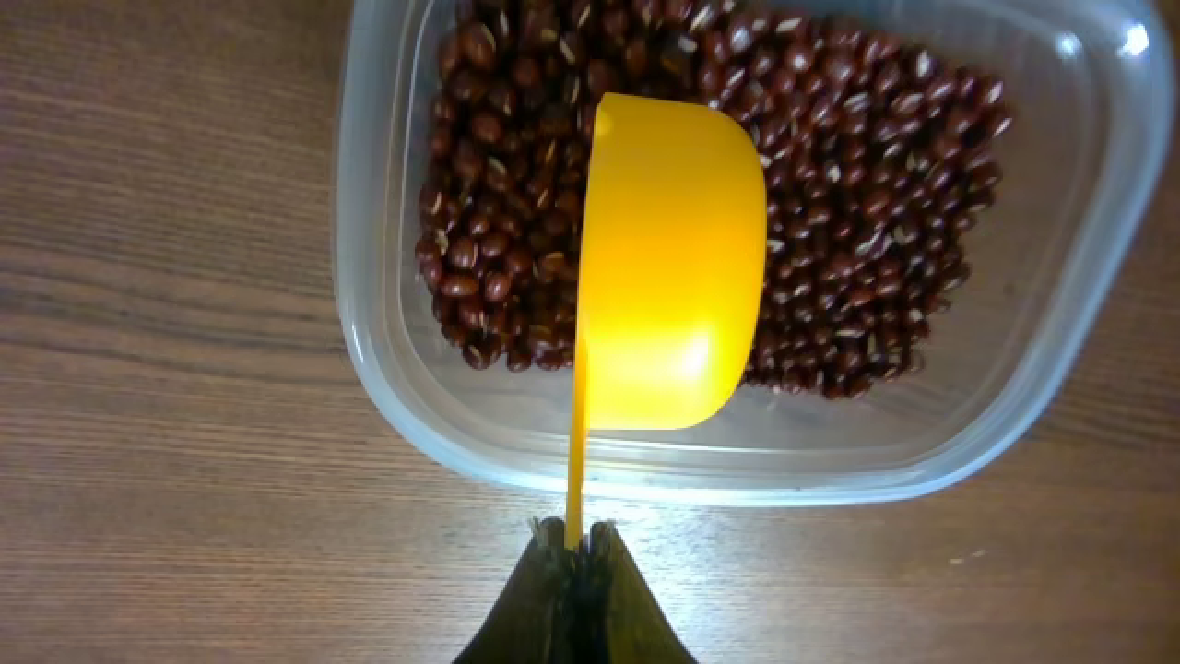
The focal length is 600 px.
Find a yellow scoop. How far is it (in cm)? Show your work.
Pixel: (673, 227)
Endpoints: (577, 319), (754, 336)
Size in the image = sqrt((754 - 577)^2 + (336 - 319)^2) = 178 px
Actual size: about 3.2 cm
Distance = focal length * actual size / size in the image = 600 * 3.2 / 178 = 10.8 cm
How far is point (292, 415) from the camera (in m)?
0.182
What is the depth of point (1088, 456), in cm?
25.9
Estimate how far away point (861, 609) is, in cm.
26.5
